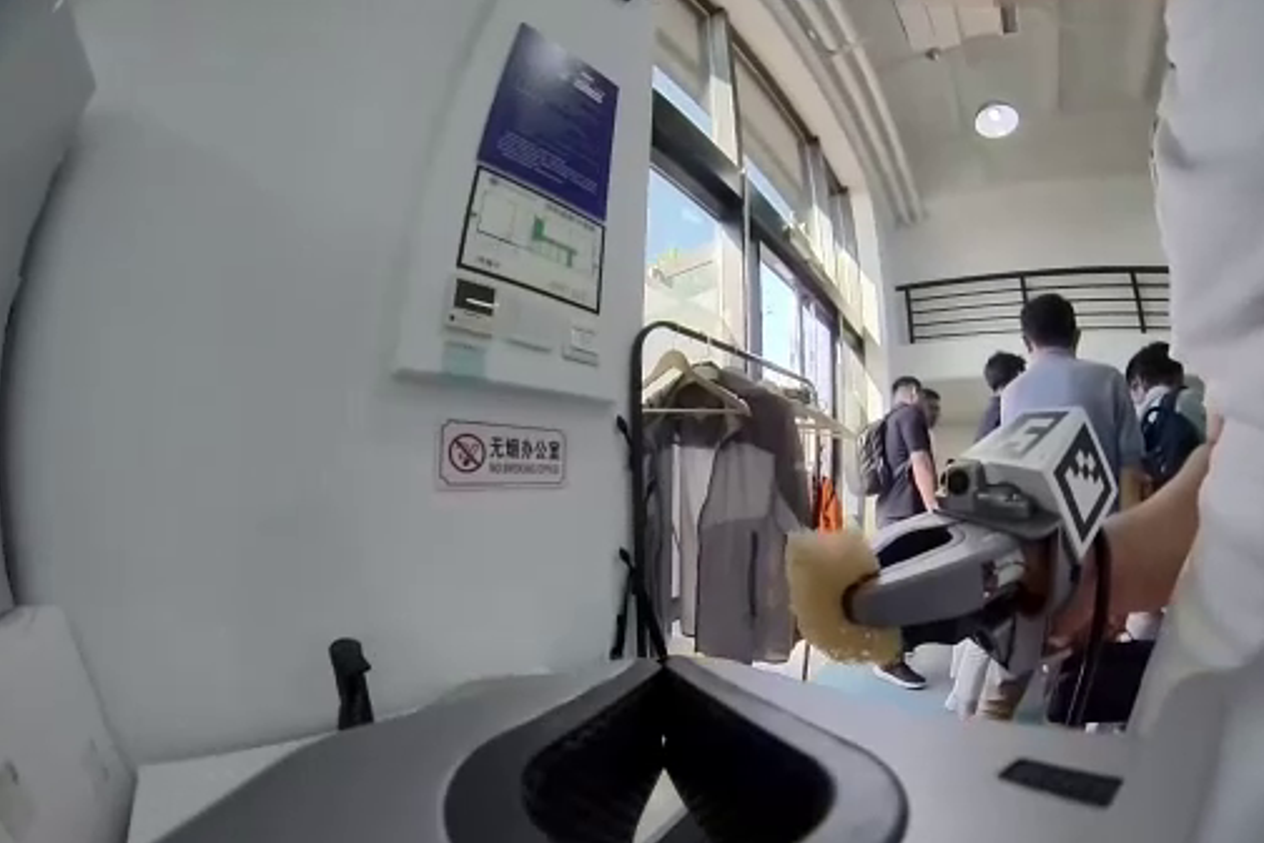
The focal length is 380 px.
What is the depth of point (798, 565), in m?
0.200
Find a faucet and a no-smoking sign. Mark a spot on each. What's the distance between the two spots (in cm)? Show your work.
Faucet: at (349, 681), depth ≈ 36.7 cm
No-smoking sign: at (505, 455), depth ≈ 65.2 cm
Difference in the image plane ≈ 32.2 cm
Depth difference = 65.2 − 36.7 = 28.5 cm
Distance = √(difference in the image plane² + depth difference²) = √(32.2² + 28.5²) = 43.0 cm
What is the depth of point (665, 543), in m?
0.998
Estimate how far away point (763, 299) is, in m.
1.913
